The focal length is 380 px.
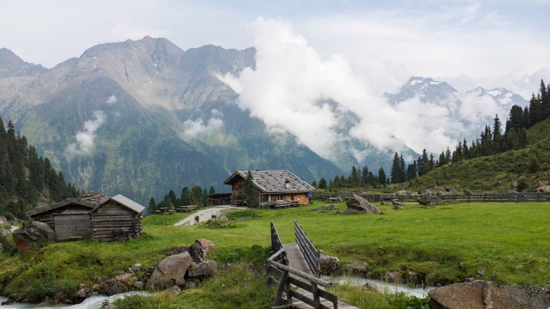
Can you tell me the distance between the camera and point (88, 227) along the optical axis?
3712cm

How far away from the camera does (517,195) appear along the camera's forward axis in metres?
52.3

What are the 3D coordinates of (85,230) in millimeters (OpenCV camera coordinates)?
(-18578, 7476, 37062)

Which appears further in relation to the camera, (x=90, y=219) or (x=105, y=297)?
(x=90, y=219)

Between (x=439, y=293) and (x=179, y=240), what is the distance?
24468mm

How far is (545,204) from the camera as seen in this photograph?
44812 mm

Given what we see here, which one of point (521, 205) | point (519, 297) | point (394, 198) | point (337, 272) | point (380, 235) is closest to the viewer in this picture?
point (519, 297)

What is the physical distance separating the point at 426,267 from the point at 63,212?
32.8m

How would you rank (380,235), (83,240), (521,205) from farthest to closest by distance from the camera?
(521,205) → (83,240) → (380,235)

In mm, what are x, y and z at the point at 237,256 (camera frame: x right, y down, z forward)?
(-2823, 7723, 28500)

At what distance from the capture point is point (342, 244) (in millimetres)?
28328

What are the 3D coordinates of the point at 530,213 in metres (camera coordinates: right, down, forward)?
(24.28, 5.58, 35.84)

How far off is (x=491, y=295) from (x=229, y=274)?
555 inches

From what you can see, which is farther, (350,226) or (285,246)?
(350,226)

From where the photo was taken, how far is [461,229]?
2950 cm

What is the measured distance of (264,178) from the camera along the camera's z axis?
76.6 m

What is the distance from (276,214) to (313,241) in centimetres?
2642

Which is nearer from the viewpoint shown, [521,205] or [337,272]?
[337,272]

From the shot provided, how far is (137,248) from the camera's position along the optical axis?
3162 cm

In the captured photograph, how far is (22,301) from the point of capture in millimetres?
25422

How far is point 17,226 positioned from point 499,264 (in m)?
70.8

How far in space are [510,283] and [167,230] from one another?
33.4 metres

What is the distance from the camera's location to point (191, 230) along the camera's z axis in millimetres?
40906
